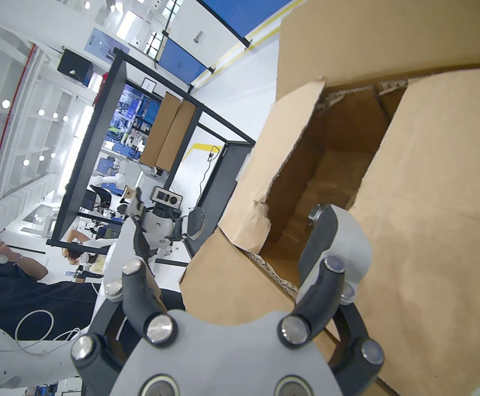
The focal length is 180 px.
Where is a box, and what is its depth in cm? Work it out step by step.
Location: (170, 103)
Edges: (145, 164), (173, 96)
Size in pixels = √((173 − 145)² + (164 − 96)²) = 74 px
Real size ≈ 29.2 cm
Depth = focal length × real size / size in pixels = 180 × 29.2 / 74 = 71.0 cm
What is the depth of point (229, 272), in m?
0.25
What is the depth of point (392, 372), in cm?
10.2
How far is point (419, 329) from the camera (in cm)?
9.9
